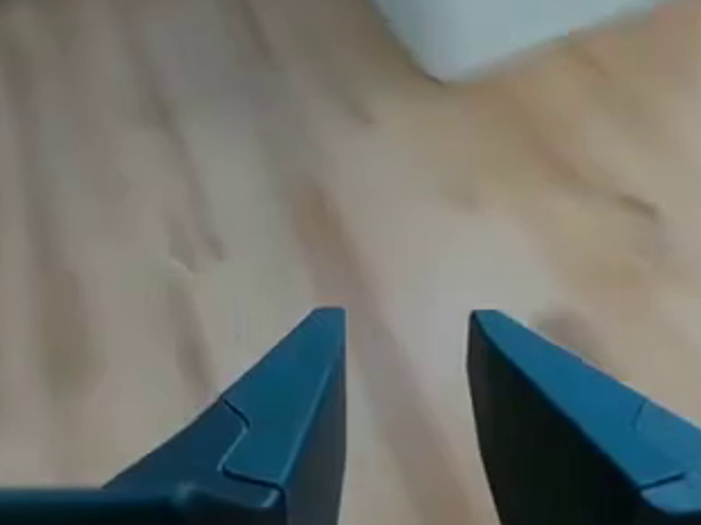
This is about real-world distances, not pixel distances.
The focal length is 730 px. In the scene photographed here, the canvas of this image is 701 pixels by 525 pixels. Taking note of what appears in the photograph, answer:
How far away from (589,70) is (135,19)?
0.37 m

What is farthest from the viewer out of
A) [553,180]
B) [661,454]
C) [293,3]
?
[293,3]

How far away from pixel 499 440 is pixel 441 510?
0.30 meters

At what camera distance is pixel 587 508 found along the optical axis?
0.07m

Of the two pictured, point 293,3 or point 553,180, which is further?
point 293,3

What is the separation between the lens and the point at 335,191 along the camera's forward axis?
1.588 ft

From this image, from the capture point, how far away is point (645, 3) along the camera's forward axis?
0.54 metres

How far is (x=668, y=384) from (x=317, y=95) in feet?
0.99

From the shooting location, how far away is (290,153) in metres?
0.51

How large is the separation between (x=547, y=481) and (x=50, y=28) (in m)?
0.64

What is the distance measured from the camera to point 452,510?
0.38 meters

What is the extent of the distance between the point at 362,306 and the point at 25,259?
0.23m

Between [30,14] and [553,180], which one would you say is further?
[30,14]

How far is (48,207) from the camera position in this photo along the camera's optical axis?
0.51 meters

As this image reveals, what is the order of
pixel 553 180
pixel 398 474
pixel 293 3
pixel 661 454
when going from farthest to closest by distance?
pixel 293 3 → pixel 553 180 → pixel 398 474 → pixel 661 454

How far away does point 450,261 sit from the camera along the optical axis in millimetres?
448

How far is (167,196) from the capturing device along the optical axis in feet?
1.64

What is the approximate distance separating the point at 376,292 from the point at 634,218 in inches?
6.54

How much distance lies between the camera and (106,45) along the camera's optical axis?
586mm

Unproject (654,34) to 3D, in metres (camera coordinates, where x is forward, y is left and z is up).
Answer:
(0.523, -0.222, 0.167)

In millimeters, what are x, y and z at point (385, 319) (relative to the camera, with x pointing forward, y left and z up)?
(434, -20, -33)

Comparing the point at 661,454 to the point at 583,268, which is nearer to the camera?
the point at 661,454

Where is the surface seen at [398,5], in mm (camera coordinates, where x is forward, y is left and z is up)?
(516, -35, 187)
